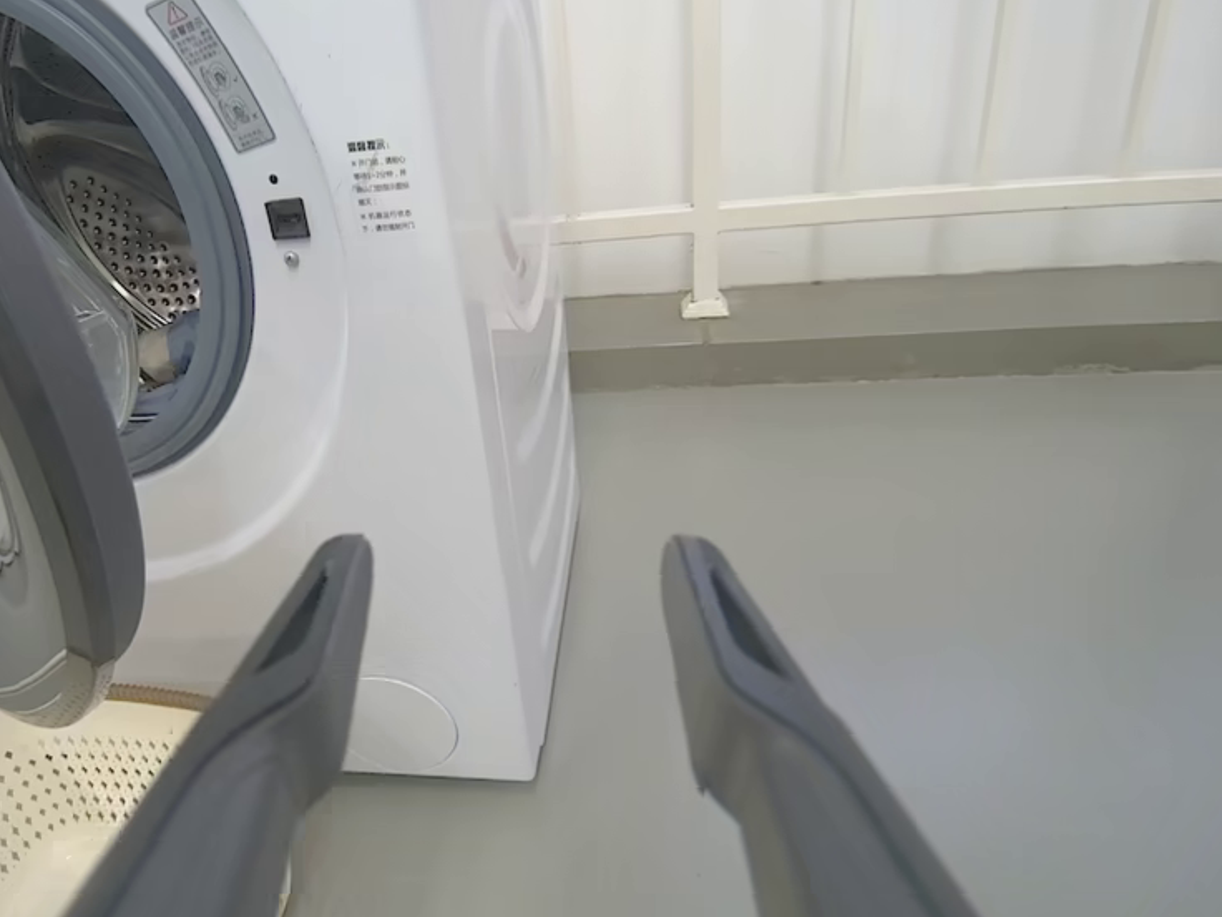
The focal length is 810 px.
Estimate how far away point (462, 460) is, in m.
0.45
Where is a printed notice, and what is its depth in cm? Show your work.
Position in the image: (377, 160)
Edge pixels: (375, 138), (388, 232)
Size in the image = √((388 − 375)² + (232 − 138)²) = 95 px
Physical size ≈ 4.4 cm
Distance = focal length × physical size / size in the image = 810 × 4.4 / 95 = 37.5 cm
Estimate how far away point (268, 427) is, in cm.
49.0
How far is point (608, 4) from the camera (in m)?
0.88
